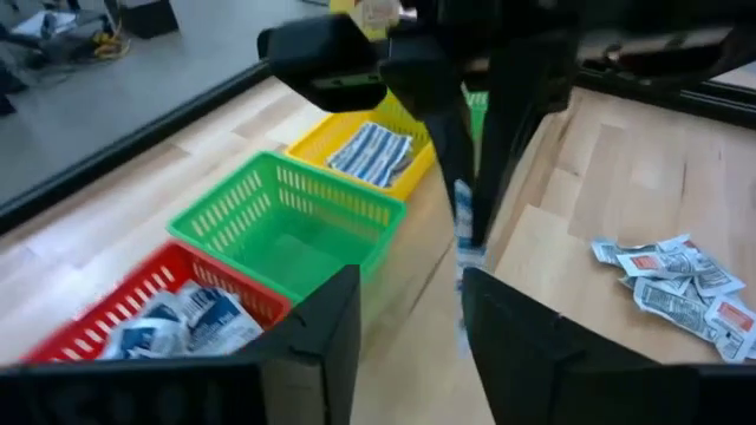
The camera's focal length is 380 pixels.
Prompt: Need to know: does aligning with the blue-striped packet at [470, 255] require a leftward move of the jaws?
Response: No

Prompt: In 3D, how far are the fingertips from the yellow bin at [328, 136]?
Response: 30.7 cm

Prompt: how far forward along the tool axis is the blue-striped packet at [470, 255] relative to the finger tips
Response: 4.1 cm

